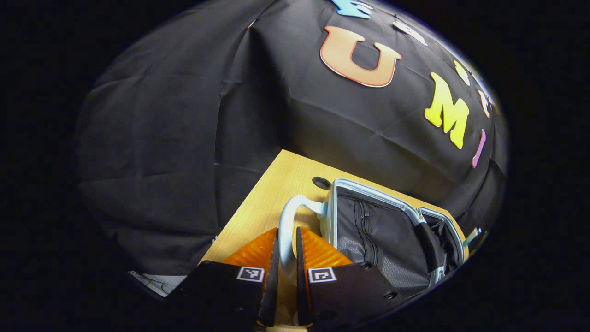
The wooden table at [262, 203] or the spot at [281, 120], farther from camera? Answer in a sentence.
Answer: That would be the spot at [281, 120].
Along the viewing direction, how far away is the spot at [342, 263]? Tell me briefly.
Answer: Depth: 3.0 inches.
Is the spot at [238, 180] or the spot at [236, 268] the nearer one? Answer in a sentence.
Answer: The spot at [236, 268] is closest.
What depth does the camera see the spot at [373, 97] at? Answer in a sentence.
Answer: The camera is 15.4 inches from the spot at [373, 97].
